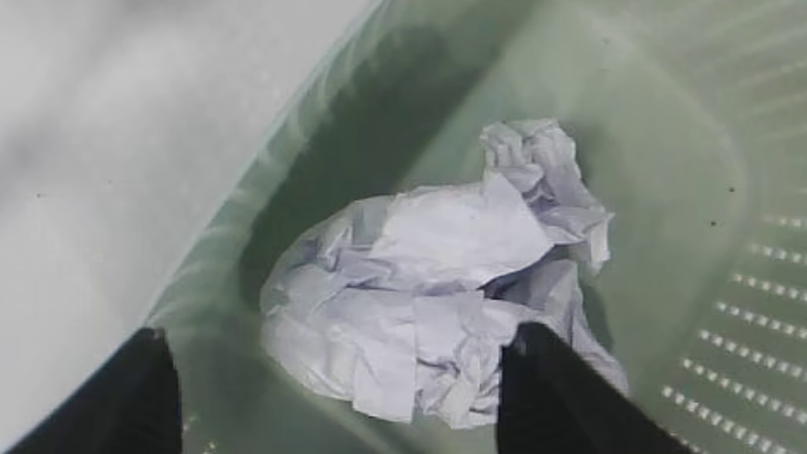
If you stood in front of the camera, facing it, which way, right or left, would you turn your head to look straight at the green basket located at (x=753, y=19)?
left
Suppose I mirror this picture across its vertical axis. Would the green basket located at (x=753, y=19) then appear on the left or right?
left
